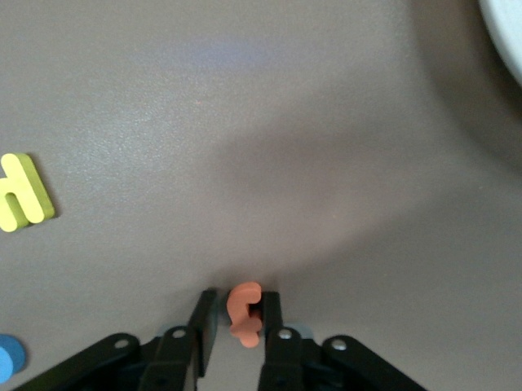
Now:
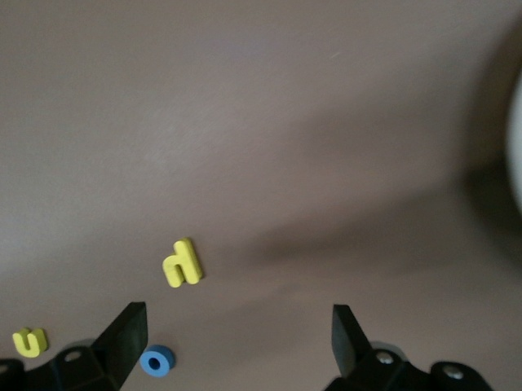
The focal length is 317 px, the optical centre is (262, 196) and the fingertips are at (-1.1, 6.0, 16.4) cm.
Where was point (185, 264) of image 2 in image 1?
[23, 191]
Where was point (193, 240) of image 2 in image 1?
[35, 157]
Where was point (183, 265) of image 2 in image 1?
[20, 194]
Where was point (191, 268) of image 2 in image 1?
[33, 198]
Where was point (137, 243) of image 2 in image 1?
out of view
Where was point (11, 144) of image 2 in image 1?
out of view
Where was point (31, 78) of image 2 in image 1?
out of view
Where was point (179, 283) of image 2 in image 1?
[15, 223]
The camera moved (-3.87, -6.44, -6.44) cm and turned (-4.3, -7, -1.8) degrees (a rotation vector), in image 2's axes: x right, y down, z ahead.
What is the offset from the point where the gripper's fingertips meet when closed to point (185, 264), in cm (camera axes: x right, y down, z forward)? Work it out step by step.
Same point in image 1: (23, 191)
Lens distortion: small
Without the rotation = (23, 191) rotated by (4.3, 7, 1.8) degrees = (79, 162)
Shift in x = 79 - 185 = -106 px
Pixels from centre = 79 - 262 = -183 px
Depth = (focal length * move right - pixels from centre * move ahead) / shift = (317 * (-3.87) - (-183) * (-6.44)) / (-106) = (-1226.79 - 1178.52) / (-106) = -2405.31 / (-106) = 22.7 cm
Right of the camera = (x - centre x) * depth / focal length = (185 - 262) * 22.7 / 317 = -5.5 cm
Down from the camera = (y - centre y) * depth / focal length = (264 - 196) * 22.7 / 317 = 4.9 cm
From the fingertips = (right, down, depth) - fingertips = (-5.5, 4.9, 22.7) - (-1.1, 6.0, 16.4) = (-4.4, -1.1, 6.3) cm
Between the fingers? no
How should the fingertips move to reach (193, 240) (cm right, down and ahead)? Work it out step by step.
Same point in image 1: (35, 157)
Lens distortion: small
Without the rotation = (35, 157) rotated by (4.3, 7, 1.8) degrees = (88, 130)
Shift in y = 130 - 240 = -110 px
Pixels from centre = 130 - 196 = -66 px
Depth = (focal length * move down - pixels from centre * move ahead) / shift = (317 * (-6.44) - (-66) * (-6.44)) / (-110) = (-2041.48 - 425.04) / (-110) = -2466.52 / (-110) = 22.4 cm
Right of the camera = (x - centre x) * depth / focal length = (193 - 262) * 22.4 / 317 = -4.9 cm
Down from the camera = (y - centre y) * depth / focal length = (240 - 196) * 22.4 / 317 = 3.1 cm
From the fingertips = (right, down, depth) - fingertips = (-4.9, 3.1, 22.4) - (-1.1, 6.0, 16.4) = (-3.8, -2.9, 6.0) cm
Between the fingers? no
